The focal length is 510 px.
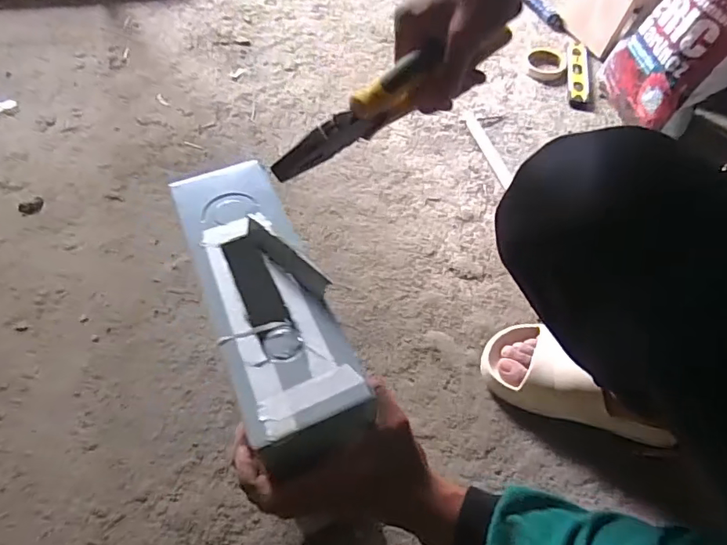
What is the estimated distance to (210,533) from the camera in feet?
1.830

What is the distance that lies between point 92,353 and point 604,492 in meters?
0.657

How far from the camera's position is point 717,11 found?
721 millimetres

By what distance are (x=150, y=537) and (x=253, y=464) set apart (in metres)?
0.305

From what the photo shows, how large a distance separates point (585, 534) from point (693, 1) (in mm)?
809

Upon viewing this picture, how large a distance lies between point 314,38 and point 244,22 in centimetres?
16.8

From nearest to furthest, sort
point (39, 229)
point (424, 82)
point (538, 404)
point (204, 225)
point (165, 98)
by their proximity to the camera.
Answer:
point (424, 82)
point (204, 225)
point (538, 404)
point (39, 229)
point (165, 98)

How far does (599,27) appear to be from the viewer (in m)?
1.081

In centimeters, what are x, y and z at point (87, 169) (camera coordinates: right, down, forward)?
(-45.0, -16.9, 87.2)

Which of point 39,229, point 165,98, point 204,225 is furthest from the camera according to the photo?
point 165,98

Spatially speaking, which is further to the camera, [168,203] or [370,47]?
[370,47]

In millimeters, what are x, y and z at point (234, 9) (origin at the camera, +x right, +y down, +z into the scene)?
(-285, -589, 1162)

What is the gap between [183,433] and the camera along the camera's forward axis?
2.029 feet

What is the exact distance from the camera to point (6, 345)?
0.691m

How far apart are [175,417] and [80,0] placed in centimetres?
102.1

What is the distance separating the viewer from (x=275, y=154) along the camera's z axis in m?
0.901

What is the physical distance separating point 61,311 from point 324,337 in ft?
1.735

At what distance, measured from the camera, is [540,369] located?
589mm

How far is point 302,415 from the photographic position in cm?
32.3

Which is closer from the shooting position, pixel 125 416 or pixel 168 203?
pixel 125 416

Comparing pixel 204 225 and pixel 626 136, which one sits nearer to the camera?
pixel 626 136

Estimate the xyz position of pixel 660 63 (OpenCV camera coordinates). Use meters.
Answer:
(0.495, -0.349, 0.802)

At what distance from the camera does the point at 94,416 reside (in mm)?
635
